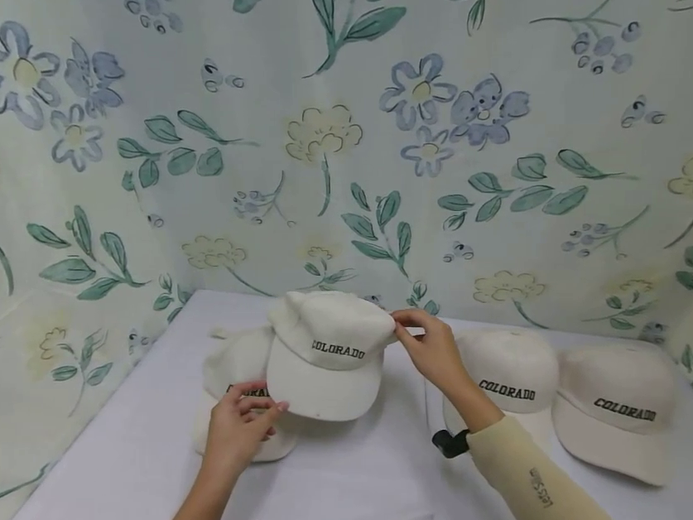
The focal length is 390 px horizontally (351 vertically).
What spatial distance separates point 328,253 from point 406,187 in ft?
0.680

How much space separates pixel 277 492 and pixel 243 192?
0.513 metres

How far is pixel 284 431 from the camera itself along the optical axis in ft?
1.950

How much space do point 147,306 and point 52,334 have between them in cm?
18.7

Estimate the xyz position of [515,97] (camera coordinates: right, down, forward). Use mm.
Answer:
(237, -252, 542)

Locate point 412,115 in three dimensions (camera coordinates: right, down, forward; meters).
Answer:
(0.099, -0.241, 0.583)

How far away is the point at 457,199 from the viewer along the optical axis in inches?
25.85

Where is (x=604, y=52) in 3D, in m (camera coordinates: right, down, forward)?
(0.336, -0.301, 0.504)

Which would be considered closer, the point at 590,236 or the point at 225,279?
the point at 590,236

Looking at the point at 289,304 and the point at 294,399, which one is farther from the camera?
the point at 289,304

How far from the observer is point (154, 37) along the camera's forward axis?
0.554 m

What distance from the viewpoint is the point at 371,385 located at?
578 mm

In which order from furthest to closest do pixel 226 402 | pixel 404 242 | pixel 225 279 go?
pixel 225 279 → pixel 404 242 → pixel 226 402

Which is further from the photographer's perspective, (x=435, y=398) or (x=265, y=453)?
(x=435, y=398)

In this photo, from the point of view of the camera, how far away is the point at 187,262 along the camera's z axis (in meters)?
0.805

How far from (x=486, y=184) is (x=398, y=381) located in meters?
0.402

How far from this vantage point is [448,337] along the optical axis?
53.5 cm

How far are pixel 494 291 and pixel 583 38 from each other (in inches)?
18.47

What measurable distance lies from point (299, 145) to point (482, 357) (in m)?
0.481

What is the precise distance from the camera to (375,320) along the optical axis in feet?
1.797

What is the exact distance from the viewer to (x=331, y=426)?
0.606m

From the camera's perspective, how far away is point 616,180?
23.73 inches

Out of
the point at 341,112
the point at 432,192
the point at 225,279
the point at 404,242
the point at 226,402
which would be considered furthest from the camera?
the point at 225,279
